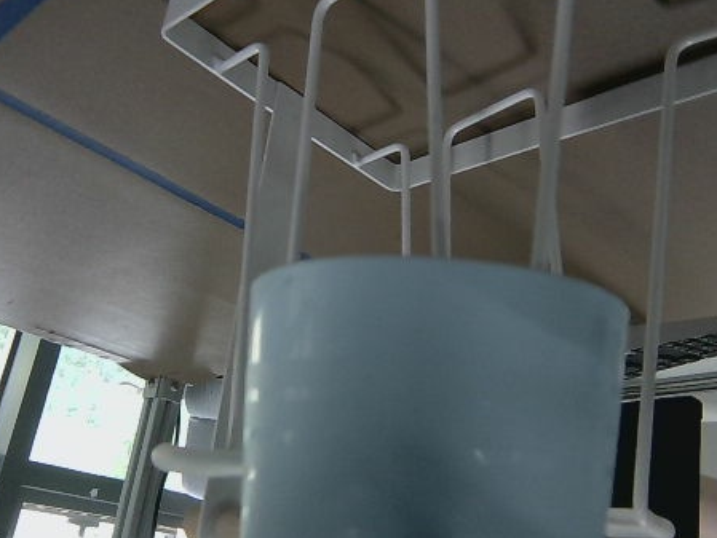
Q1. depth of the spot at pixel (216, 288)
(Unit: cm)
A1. 52.7 cm

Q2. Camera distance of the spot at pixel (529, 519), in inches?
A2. 4.1 in

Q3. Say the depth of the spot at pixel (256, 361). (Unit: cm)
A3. 12.2 cm

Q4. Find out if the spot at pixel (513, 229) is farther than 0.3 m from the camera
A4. Yes

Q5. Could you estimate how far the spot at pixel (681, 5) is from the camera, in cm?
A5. 23.2 cm

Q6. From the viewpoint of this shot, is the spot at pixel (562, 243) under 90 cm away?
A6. Yes

